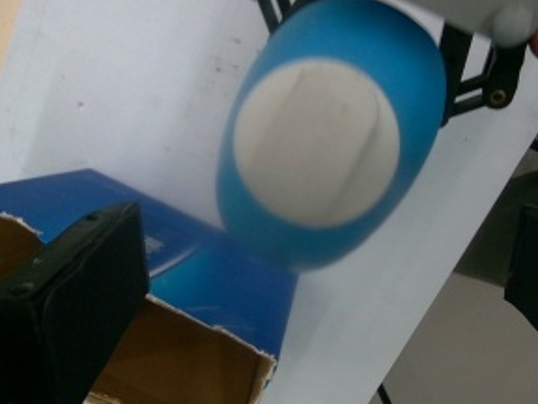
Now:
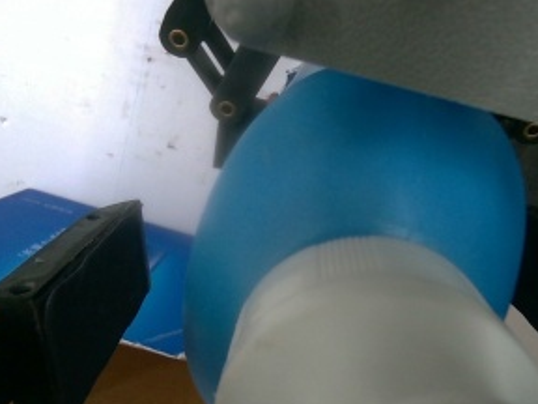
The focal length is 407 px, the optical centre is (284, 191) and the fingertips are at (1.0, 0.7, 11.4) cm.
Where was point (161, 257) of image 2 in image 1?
[195, 249]
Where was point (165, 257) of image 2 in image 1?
[199, 249]
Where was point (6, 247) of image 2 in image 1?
[68, 211]
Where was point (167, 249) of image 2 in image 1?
[203, 241]
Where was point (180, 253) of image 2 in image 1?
[213, 245]
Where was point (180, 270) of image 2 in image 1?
[214, 260]
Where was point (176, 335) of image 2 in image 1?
[214, 310]
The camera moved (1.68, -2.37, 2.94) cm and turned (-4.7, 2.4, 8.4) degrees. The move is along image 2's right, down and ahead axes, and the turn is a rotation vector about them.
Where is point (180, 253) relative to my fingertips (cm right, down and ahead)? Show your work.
Same point in image 1: (213, 245)
Lens distortion: small
With the camera's turn undone = (213, 245) rotated by (4.7, -2.4, -8.4) degrees = (202, 223)
Shift in y = 223 - 253 = -30 px
Pixels from centre = 223 - 191 = 32 px
Depth = (focal length * move down - pixels from centre * move ahead) / shift = (407 * (-2.37) - 32 * 2.94) / (-30) = (-964.59 - 94.08) / (-30) = -1058.67 / (-30) = 35.3 cm
Right of the camera = (x - centre x) * depth / focal length = (180 - 284) * 35.3 / 407 = -9.0 cm
Down from the camera = (y - centre y) * depth / focal length = (253 - 191) * 35.3 / 407 = 5.4 cm
From the fingertips = (right, down, depth) - fingertips = (-9.0, 5.4, 35.3) - (1.0, 0.7, 11.4) = (-10.0, 4.7, 23.9) cm
If I closed now, would that point be between the fingertips? no
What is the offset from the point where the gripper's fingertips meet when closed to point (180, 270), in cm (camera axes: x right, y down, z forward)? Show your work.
Same point in image 1: (214, 260)
Lens distortion: small
With the camera's turn undone = (214, 260) rotated by (4.7, -2.4, -8.4) degrees = (206, 237)
Shift in y = 237 - 270 = -33 px
Pixels from centre = 237 - 191 = 46 px
Depth = (focal length * move down - pixels from centre * move ahead) / shift = (407 * (-2.37) - 46 * 2.94) / (-33) = (-964.59 - 135.24) / (-33) = -1099.83 / (-33) = 33.3 cm
Right of the camera = (x - centre x) * depth / focal length = (180 - 284) * 33.3 / 407 = -8.5 cm
Down from the camera = (y - centre y) * depth / focal length = (270 - 191) * 33.3 / 407 = 6.5 cm
From the fingertips = (right, down, depth) - fingertips = (-8.5, 6.5, 33.3) - (1.0, 0.7, 11.4) = (-9.5, 5.8, 21.9) cm
If I closed now, would that point be between the fingertips? no
